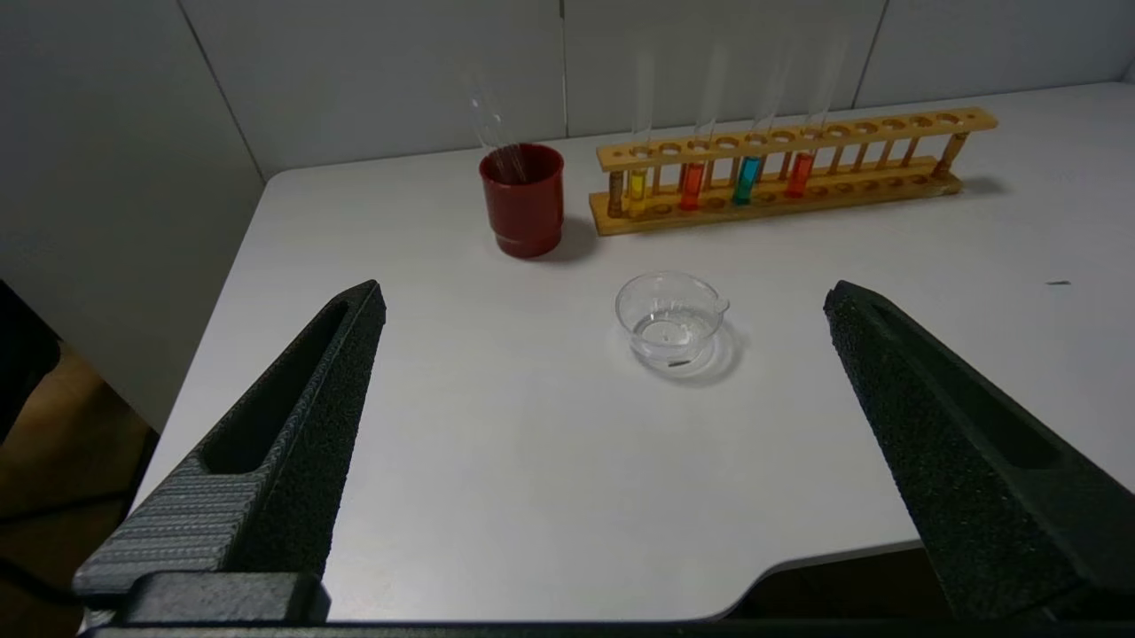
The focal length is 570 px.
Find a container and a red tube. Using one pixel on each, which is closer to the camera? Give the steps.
Container: pixel (671, 322), depth: about 50.6 cm
Red tube: pixel (691, 185), depth: about 58.8 cm
Compare the depths: 50.6 < 58.8
Closer to the camera: container
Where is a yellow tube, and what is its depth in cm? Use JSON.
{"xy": [637, 185], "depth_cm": 58.4}
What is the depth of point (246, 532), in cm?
6.8
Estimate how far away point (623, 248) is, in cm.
58.5
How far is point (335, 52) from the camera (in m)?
0.66
